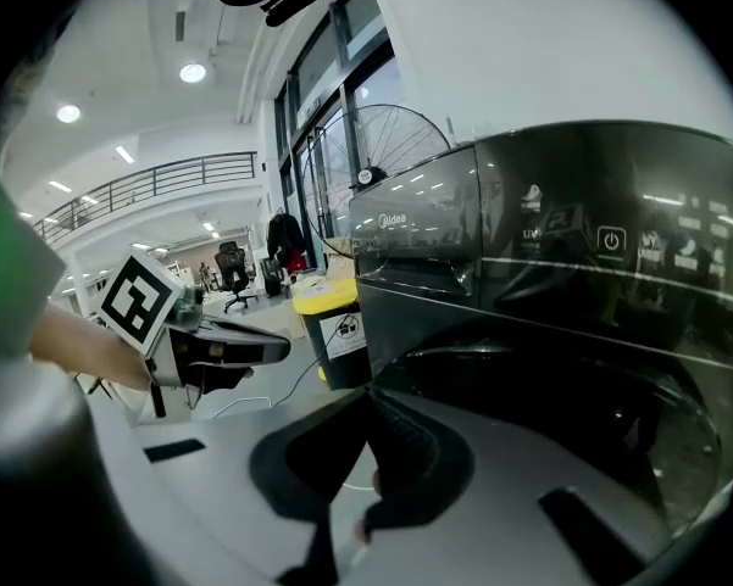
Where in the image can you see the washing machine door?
(561,402)

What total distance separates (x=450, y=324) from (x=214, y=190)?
217.35 inches

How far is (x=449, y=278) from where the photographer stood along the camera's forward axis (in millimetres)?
159

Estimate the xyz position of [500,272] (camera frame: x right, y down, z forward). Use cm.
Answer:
(9.8, -1.6, 11.7)

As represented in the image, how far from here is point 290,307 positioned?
8.266ft

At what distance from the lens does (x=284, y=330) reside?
1804mm

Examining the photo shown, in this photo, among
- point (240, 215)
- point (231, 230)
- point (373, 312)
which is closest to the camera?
point (373, 312)

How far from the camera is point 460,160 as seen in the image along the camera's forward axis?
0.386ft

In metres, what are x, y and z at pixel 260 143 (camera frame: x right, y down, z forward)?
(-2.562, -3.644, 3.392)

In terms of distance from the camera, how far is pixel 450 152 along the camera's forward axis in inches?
4.80

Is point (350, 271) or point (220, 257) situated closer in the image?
point (350, 271)

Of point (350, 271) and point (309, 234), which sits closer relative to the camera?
point (350, 271)

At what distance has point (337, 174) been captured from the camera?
202.6 centimetres

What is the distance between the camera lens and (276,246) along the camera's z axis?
281.8 cm

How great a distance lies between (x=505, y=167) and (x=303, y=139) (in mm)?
3403

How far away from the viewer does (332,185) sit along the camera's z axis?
2.164 m

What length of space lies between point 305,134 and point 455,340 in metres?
3.319

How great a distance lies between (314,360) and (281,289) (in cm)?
275.5
